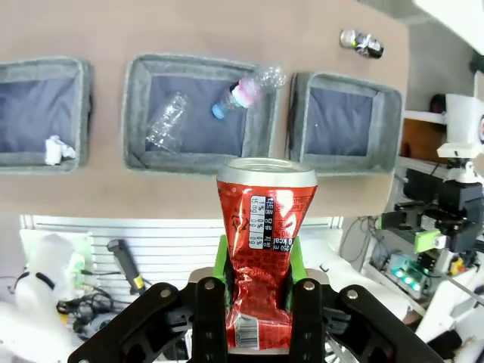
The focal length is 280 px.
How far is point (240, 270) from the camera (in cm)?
11.5
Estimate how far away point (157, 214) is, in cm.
59.0
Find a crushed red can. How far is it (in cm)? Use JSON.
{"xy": [266, 194], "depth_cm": 10.7}
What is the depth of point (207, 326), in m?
0.084
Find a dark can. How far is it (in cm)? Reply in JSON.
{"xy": [364, 43], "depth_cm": 56.3}
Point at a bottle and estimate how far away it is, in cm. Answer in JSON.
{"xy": [265, 81], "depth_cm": 45.7}
